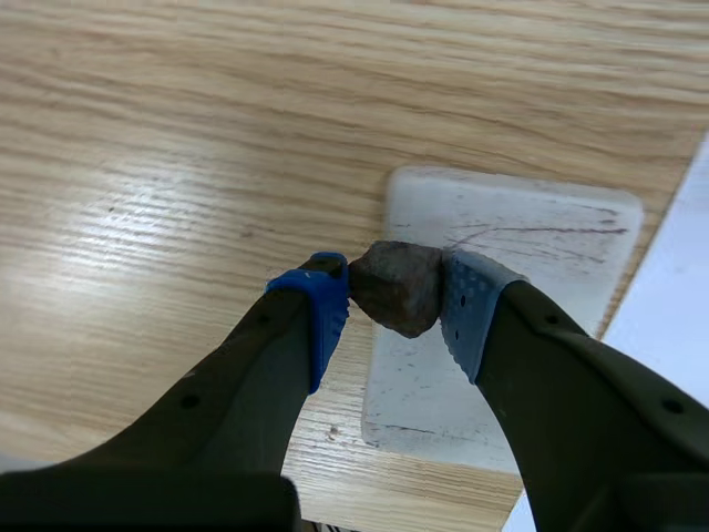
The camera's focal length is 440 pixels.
Suppose the left side of the image were blacked out. Would the part of the white streak plate at <532, 255> be hidden? Return JSON.
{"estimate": "no"}
Suppose the image is mirrored so that its left and right trade places. Is the white streak plate at <532, 255> then on the left or right side? Return JSON.
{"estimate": "left"}
